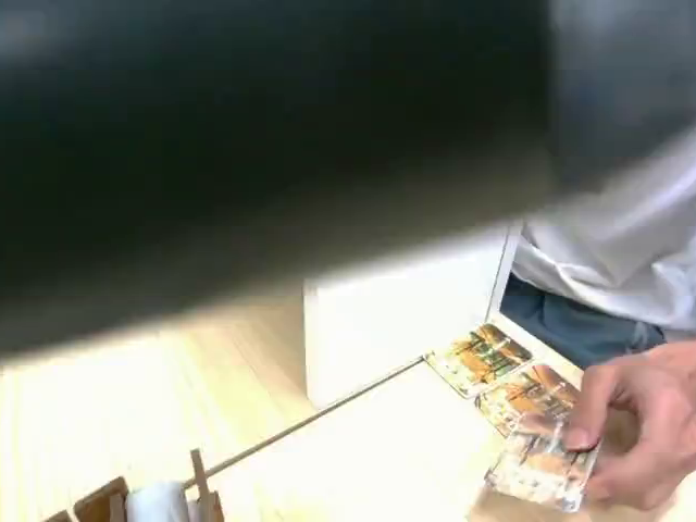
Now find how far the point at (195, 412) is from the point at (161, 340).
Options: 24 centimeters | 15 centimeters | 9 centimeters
9 centimeters
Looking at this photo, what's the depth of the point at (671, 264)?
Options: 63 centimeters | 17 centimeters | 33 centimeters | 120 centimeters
63 centimeters
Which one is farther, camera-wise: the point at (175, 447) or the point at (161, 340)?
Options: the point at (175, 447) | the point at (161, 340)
the point at (161, 340)
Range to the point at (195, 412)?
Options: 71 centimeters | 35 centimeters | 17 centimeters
35 centimeters
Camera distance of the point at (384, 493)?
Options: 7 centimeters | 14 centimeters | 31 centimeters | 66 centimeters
31 centimeters
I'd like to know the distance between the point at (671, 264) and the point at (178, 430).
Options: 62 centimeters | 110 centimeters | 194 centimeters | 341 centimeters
62 centimeters
